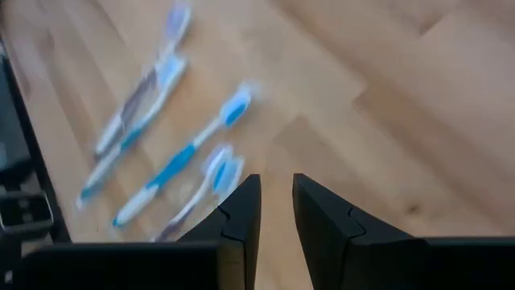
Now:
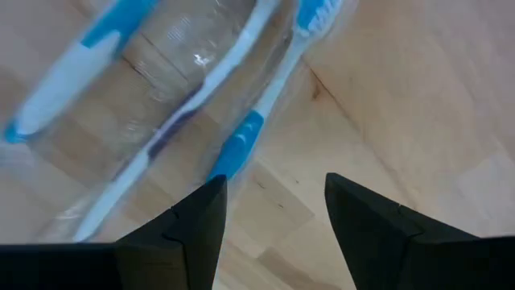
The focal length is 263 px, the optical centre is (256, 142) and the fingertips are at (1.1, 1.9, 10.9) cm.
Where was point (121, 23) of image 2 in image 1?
[159, 182]
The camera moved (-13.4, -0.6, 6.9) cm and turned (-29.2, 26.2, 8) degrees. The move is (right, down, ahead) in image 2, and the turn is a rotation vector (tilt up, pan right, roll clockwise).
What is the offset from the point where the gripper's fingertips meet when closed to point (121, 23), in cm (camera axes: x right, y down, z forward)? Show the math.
Match in image 1: (159, 182)
Lens distortion: small
Corrected for the turn = (159, 182) rotated by (29.2, -26.2, -8) degrees = (-34, 61)
Shift in x = -34 - 121 = -155 px
Pixels from centre = -34 - 256 = -290 px
Depth = (focal length * move right - pixels from centre * move ahead) / shift = (263 * (-13.4) - (-290) * 6.9) / (-155) = (-3524.2 - (-2001)) / (-155) = -1523.2 / (-155) = 9.8 cm
Right of the camera = (x - centre x) * depth / focal length = (121 - 256) * 9.8 / 263 = -5.0 cm
Down from the camera = (y - centre y) * depth / focal length = (23 - 142) * 9.8 / 263 = -4.4 cm
From the fingertips = (right, down, depth) - fingertips = (-5.0, -4.4, 9.8) - (1.1, 1.9, 10.9) = (-6.1, -6.3, -1.1) cm
If I closed now, would that point be between the fingertips? no
